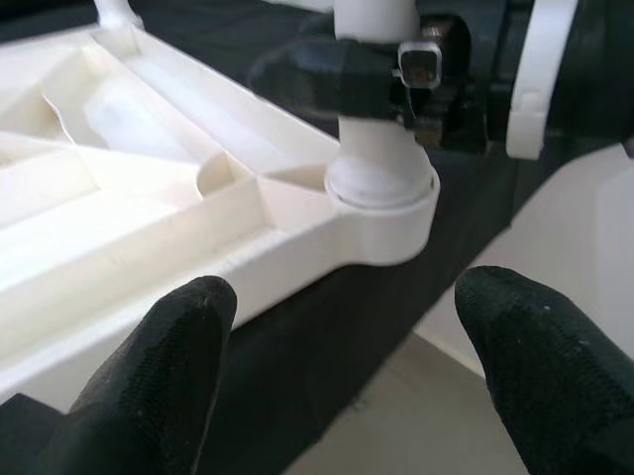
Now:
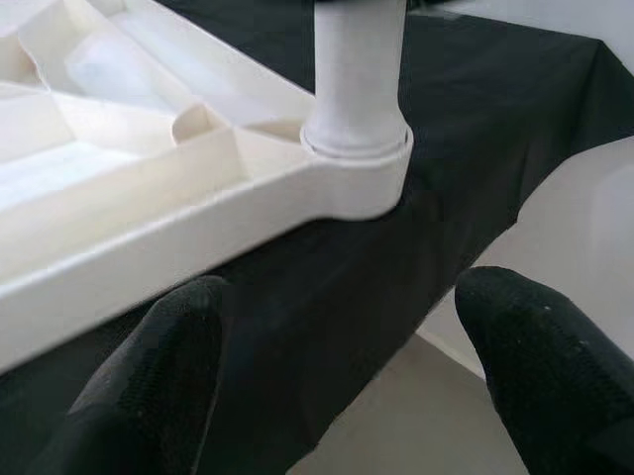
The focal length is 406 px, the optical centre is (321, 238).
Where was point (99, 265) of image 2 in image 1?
hidden
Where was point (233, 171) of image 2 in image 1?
[257, 219]
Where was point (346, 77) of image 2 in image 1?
[372, 130]
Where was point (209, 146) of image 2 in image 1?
[234, 197]
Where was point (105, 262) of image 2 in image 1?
hidden
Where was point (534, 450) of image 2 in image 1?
on the gripper
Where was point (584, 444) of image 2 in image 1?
on the gripper
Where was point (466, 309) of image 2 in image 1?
on the gripper
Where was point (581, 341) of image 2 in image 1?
on the gripper
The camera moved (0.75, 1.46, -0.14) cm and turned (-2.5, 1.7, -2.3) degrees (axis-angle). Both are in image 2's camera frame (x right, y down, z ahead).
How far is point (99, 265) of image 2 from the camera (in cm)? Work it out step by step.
Same point in image 1: hidden, so can't triangulate
Depth ≈ 14.3 cm
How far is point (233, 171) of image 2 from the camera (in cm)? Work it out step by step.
Same point in image 1: (257, 219)
Lens distortion: small
Without the rotation = (257, 219) rotated by (2.5, -1.7, 2.3) degrees = (246, 198)
Disparity in y = 198 - 171 = 27 px
Pixels from centre = 198 - 238 = -40 px
Depth = (focal length × move down - pixels from centre × move ahead) / disparity = (406 × 1.46 - (-40) × (-0.14)) / 27 = (592.76 - 5.6) / 27 = 587.16 / 27 = 21.7 cm
